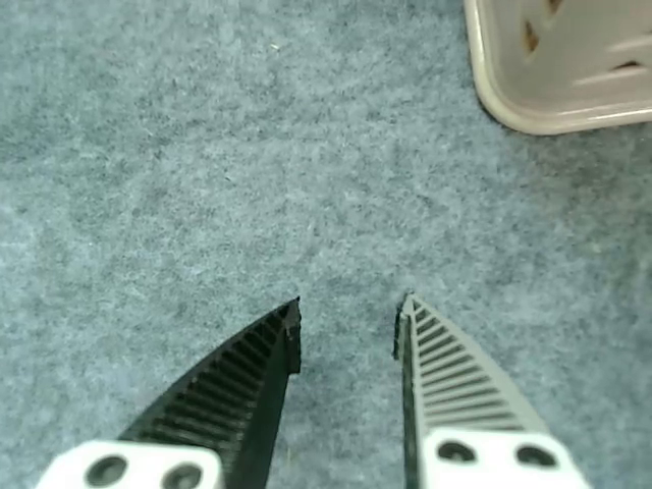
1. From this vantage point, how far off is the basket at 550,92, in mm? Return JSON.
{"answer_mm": 110}
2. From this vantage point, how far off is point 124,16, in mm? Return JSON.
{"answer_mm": 139}
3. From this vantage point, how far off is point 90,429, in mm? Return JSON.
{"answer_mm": 135}
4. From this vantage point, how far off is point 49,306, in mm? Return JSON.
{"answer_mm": 140}
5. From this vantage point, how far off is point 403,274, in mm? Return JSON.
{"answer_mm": 125}
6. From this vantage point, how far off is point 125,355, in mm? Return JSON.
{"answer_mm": 135}
